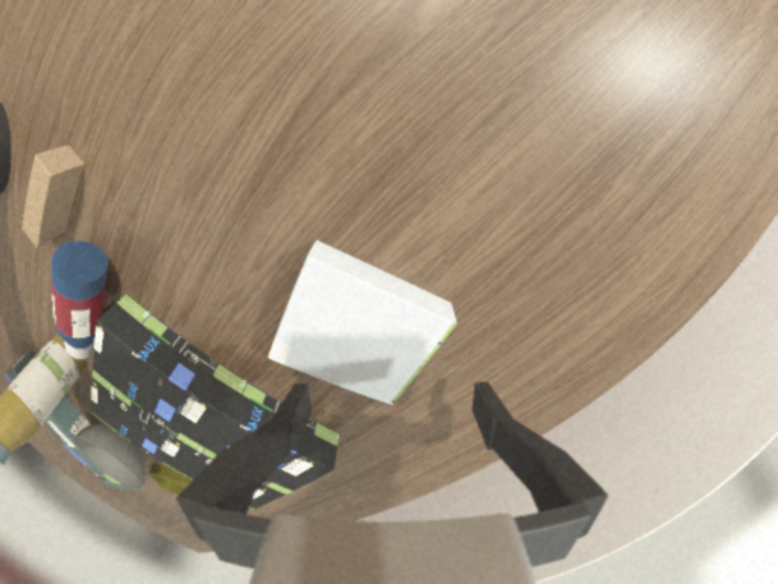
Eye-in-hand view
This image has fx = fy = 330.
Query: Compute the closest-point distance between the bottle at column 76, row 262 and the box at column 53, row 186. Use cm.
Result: 1.8
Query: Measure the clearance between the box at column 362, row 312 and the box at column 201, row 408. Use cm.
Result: 5.6
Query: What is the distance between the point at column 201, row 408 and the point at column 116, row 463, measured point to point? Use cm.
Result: 29.9
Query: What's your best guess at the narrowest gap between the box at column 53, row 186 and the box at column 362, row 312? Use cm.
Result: 17.3
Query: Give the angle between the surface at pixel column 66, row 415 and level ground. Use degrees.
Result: 89
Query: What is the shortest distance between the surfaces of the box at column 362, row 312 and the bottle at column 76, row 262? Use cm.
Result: 12.9
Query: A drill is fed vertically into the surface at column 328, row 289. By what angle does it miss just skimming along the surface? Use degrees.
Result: 90
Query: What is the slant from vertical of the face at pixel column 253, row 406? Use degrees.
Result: 0
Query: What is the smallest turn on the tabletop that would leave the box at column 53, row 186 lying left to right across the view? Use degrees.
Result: 43
